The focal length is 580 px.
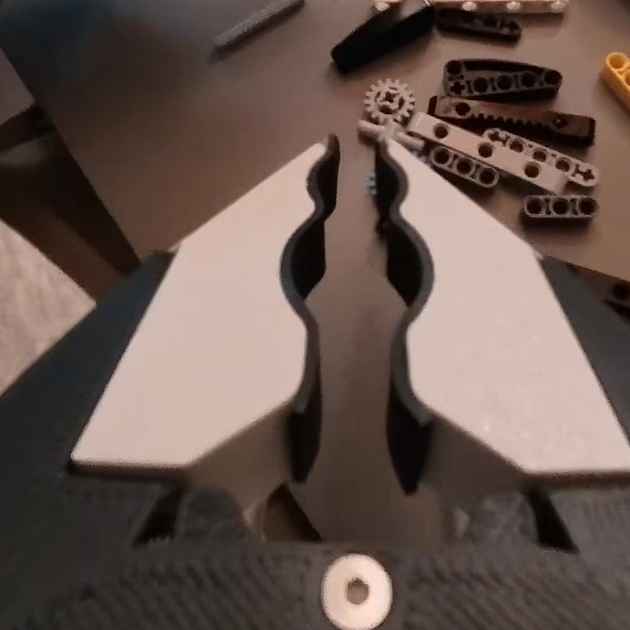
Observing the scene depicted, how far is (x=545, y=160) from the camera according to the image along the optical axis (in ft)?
0.584

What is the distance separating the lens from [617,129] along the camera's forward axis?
0.180 metres

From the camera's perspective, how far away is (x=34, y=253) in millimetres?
185

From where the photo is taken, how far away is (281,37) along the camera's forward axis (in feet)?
0.671

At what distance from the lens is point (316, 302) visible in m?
0.187

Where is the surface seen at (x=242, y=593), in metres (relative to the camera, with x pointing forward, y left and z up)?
(0.057, 0.006, -0.023)

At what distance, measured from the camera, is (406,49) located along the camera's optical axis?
19.6 cm

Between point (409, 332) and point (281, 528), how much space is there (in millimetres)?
116

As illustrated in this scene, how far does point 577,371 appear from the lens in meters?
0.075

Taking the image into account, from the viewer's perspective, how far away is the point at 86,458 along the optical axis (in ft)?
0.234

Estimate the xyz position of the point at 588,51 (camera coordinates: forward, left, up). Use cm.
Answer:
(18.5, -9.8, 9.4)

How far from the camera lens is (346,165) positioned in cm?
19.3

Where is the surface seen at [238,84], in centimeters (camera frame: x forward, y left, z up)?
(20.4, 2.8, 8.6)
